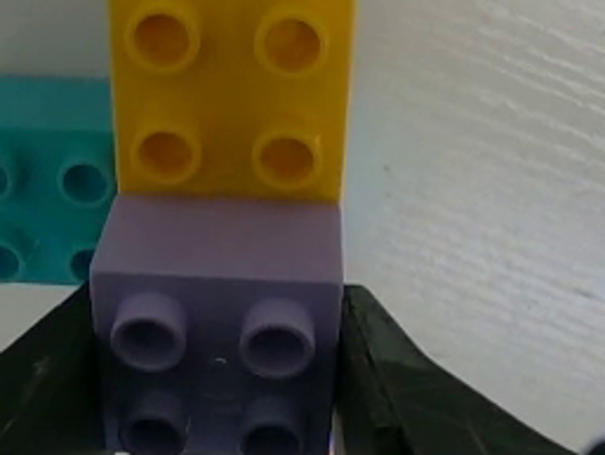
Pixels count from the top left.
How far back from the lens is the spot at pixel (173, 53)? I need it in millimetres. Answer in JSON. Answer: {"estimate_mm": 118}
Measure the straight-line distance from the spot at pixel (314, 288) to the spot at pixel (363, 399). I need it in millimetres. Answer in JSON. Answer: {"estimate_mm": 21}
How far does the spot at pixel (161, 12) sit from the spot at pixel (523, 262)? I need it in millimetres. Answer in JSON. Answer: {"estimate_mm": 94}
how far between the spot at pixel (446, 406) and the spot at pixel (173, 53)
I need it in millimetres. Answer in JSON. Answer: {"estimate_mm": 57}
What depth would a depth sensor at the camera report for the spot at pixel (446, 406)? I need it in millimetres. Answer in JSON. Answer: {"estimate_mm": 93}
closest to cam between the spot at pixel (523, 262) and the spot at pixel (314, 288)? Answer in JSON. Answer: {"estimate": "spot at pixel (314, 288)"}
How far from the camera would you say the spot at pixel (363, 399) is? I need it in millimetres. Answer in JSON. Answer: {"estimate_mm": 96}
